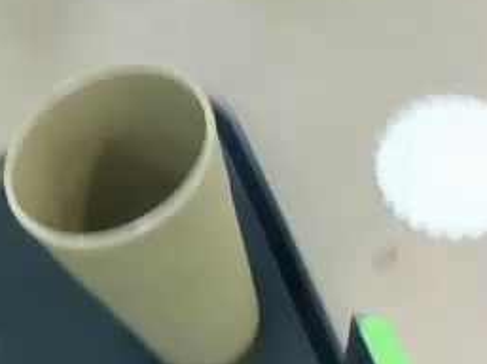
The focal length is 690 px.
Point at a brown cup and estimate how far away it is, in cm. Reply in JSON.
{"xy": [116, 173], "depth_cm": 33.0}
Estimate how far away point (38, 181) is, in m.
0.290
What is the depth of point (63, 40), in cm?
57.5
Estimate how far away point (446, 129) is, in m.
0.406
